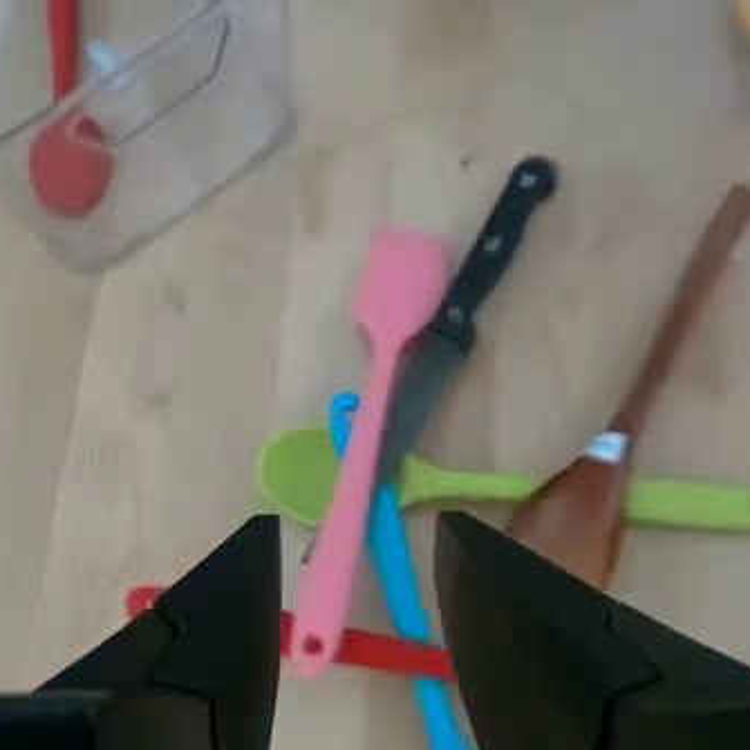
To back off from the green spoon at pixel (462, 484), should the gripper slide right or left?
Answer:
left
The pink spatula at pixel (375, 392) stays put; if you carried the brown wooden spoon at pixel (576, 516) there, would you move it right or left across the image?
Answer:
left
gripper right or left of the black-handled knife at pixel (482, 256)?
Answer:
left
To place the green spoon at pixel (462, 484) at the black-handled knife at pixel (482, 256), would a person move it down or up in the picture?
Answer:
up
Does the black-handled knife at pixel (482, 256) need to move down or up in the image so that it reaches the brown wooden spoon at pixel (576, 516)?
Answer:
down
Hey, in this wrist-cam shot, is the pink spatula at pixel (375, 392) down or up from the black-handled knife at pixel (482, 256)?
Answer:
down
